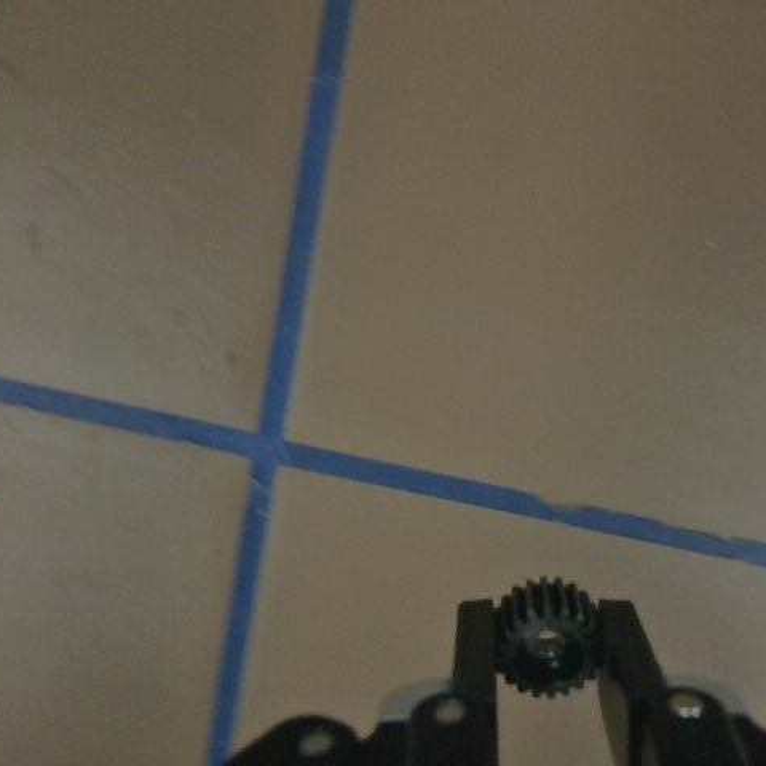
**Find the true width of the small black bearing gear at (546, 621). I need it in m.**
0.019m

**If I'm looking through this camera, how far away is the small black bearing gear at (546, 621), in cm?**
14.3cm

